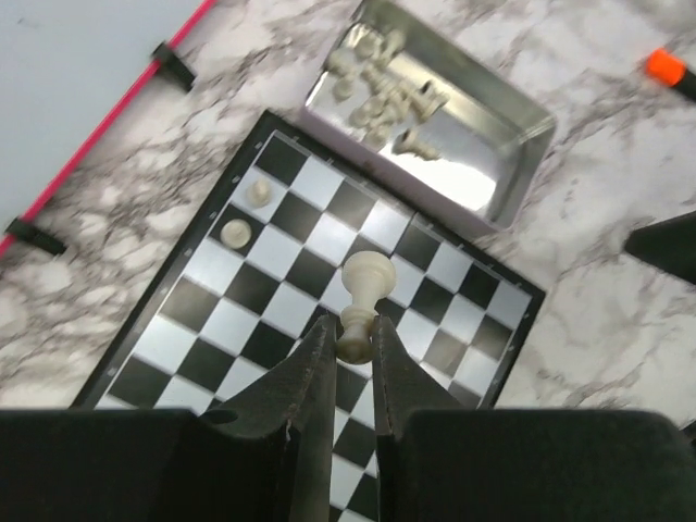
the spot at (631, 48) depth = 47.0 cm
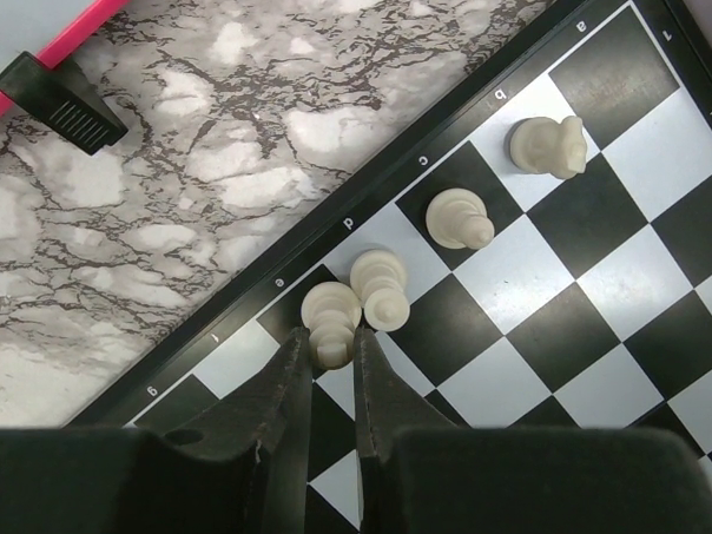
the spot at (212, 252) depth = 19.1 cm
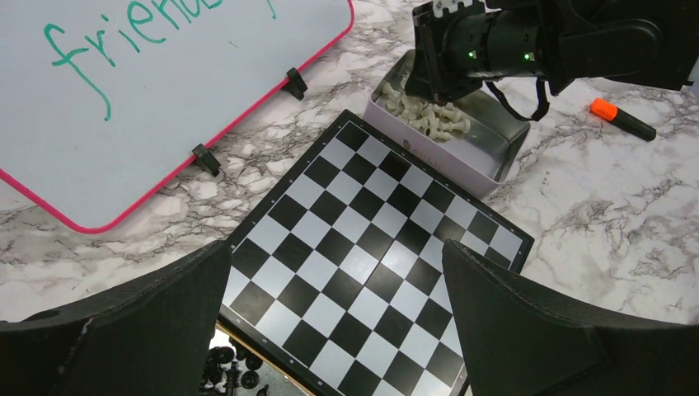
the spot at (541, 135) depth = 51.9 cm
